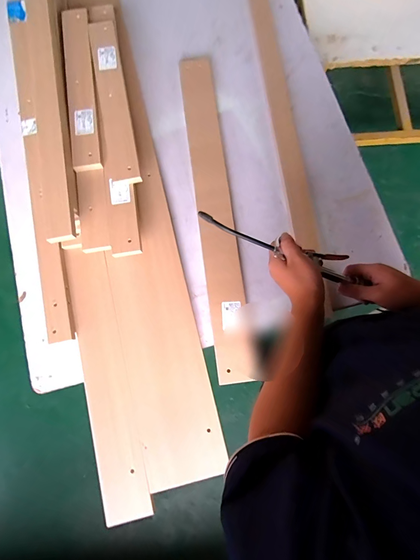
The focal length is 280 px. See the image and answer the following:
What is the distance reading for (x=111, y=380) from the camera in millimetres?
562

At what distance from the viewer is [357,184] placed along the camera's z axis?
24.71 inches

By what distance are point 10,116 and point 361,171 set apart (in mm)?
850

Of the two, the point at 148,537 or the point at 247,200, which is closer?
the point at 247,200

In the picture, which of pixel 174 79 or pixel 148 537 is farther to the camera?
pixel 148 537

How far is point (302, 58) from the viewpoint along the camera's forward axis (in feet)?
2.314

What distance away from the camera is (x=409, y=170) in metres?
1.303

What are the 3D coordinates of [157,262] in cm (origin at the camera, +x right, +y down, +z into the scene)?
(-11.4, -3.8, 60.2)

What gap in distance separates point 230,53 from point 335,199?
471 millimetres

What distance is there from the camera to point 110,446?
54.2 centimetres

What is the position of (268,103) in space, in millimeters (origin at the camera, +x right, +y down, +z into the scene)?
(141, -423, 669)

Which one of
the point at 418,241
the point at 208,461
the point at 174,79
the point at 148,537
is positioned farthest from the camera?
the point at 418,241

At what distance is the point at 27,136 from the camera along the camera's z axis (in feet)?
2.095

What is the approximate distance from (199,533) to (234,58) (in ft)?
5.427

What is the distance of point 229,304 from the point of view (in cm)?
59.2

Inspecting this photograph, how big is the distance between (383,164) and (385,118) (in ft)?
1.121

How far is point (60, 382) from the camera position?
57.9 centimetres

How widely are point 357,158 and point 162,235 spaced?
1.588 ft

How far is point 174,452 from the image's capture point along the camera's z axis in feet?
1.768

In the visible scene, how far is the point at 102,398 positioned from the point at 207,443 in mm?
225

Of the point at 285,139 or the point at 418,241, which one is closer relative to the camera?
the point at 285,139

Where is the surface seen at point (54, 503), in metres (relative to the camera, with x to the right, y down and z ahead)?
(-0.629, 0.901, 1.128)

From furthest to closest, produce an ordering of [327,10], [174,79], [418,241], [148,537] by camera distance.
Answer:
1. [418,241]
2. [148,537]
3. [327,10]
4. [174,79]
